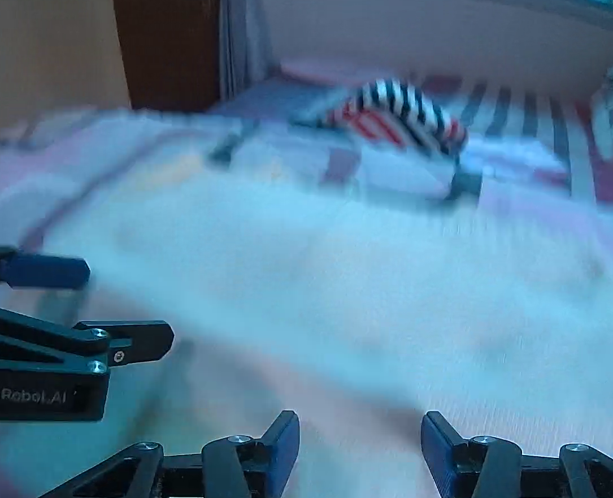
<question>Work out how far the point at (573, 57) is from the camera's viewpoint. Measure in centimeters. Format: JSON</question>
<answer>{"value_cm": 136.0}</answer>
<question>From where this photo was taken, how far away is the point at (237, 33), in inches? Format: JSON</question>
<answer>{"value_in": 72.7}</answer>
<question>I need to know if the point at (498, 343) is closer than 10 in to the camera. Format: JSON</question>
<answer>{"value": true}</answer>
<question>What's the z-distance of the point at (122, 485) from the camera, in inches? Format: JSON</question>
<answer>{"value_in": 2.9}</answer>
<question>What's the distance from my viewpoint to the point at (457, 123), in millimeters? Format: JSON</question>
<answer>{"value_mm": 837}</answer>
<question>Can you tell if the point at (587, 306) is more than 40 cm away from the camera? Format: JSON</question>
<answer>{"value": false}</answer>
